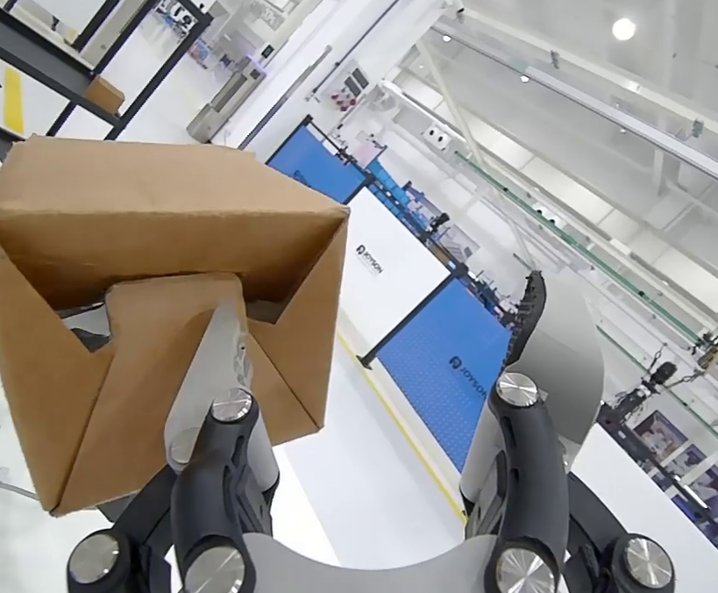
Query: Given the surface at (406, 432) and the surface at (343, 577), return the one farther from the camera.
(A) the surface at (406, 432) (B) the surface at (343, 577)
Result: (A) the surface at (406, 432)
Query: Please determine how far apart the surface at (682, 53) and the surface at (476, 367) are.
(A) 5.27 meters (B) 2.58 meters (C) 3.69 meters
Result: (C) 3.69 meters
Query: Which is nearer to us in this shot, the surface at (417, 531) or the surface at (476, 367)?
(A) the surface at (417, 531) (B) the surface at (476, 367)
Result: (A) the surface at (417, 531)
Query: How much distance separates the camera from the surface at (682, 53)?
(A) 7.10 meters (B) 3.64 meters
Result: (B) 3.64 meters
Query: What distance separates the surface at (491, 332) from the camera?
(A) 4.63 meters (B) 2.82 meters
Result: (B) 2.82 meters
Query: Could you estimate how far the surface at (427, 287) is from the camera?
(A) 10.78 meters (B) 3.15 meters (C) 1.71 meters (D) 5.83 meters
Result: (B) 3.15 meters
